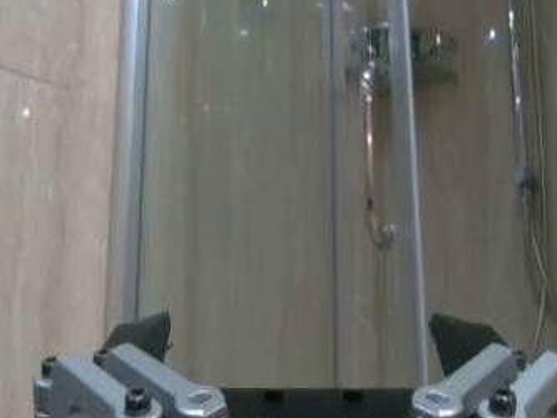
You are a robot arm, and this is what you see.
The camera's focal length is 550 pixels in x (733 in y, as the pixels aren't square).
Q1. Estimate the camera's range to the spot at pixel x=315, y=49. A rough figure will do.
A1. 624 millimeters

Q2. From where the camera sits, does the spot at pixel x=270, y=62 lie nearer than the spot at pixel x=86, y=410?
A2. Nope

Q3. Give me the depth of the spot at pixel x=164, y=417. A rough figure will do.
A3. 132 millimeters

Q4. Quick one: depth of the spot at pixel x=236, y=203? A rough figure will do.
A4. 683 millimeters

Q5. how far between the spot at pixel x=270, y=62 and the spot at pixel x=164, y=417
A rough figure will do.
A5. 565 millimeters

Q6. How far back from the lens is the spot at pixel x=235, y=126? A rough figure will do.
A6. 698 millimeters

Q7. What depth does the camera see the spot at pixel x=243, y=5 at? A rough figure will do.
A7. 712 millimeters

